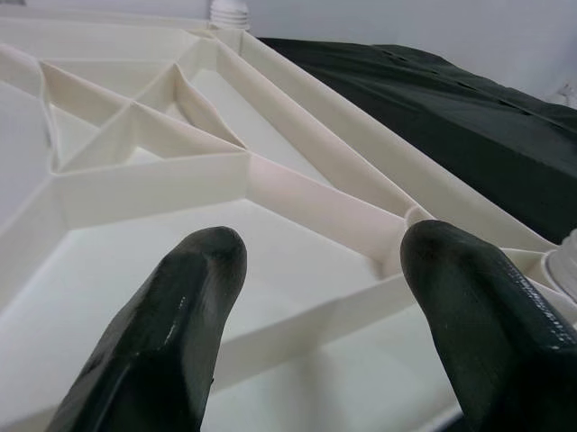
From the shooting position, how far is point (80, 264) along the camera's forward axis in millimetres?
147

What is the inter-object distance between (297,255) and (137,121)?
12.3cm

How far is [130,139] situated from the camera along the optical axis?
0.694 feet

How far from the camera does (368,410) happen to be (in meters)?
0.119

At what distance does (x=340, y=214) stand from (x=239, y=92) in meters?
0.179

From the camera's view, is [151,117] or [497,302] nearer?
[497,302]

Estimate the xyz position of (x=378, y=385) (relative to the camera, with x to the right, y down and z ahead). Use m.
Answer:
(0.030, 0.059, 0.126)

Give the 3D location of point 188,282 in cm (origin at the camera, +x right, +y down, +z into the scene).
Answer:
(-1.9, 1.2, 6.8)

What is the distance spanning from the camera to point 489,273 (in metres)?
0.069

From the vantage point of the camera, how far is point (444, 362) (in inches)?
3.13

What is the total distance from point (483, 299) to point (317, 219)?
0.437 ft

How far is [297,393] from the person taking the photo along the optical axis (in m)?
0.121

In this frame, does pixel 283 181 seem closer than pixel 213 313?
No

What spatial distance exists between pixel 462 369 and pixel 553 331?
0.020m

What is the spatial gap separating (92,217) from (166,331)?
0.126 m

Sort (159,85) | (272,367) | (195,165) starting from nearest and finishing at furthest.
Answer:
(272,367) < (195,165) < (159,85)

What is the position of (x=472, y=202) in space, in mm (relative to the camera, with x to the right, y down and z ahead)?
(104, -7, 211)

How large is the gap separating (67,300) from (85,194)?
0.156ft

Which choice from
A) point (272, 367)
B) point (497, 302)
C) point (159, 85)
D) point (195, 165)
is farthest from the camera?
point (159, 85)

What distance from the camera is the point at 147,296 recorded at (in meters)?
0.064

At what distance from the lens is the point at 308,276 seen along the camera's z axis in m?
0.168

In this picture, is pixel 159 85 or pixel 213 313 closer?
pixel 213 313

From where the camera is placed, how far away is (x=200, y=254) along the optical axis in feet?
0.250
